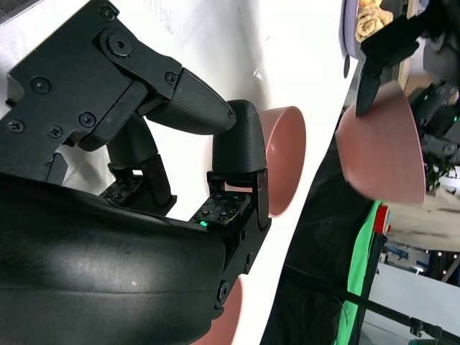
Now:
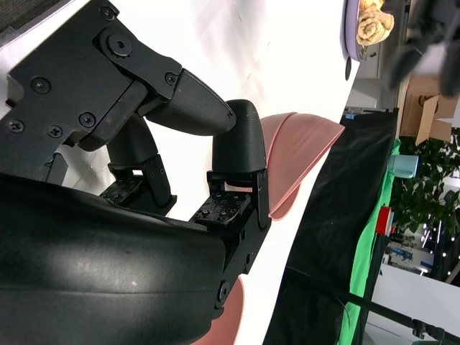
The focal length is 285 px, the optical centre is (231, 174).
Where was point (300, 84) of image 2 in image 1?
[298, 81]
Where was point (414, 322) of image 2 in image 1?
[411, 320]
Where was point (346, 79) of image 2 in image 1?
[345, 77]
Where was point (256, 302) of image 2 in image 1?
[254, 301]
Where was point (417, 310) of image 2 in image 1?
[414, 307]
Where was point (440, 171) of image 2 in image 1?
[437, 171]
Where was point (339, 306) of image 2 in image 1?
[337, 304]
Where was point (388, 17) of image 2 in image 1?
[387, 14]
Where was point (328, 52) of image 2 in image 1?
[327, 49]
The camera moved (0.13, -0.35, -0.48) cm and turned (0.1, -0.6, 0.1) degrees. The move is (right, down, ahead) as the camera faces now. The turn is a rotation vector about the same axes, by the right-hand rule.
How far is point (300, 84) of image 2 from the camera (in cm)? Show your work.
In image 1: (298, 81)
Lens distortion: small
With the camera's turn undone = (298, 81) rotated by (-0.1, 0.6, -0.1) degrees = (301, 81)
Shift in y = 81 - 84 = -3 px, too small to triangulate
Depth by eye ≈ 45.8 cm
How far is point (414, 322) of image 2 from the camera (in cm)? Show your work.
In image 1: (411, 320)
Lens distortion: small
With the camera's turn undone = (411, 320) rotated by (-0.1, 0.6, -0.1) degrees = (416, 321)
Shift in x = 416 - 414 = 2 px, too small to triangulate
Depth by eye ≈ 72.2 cm
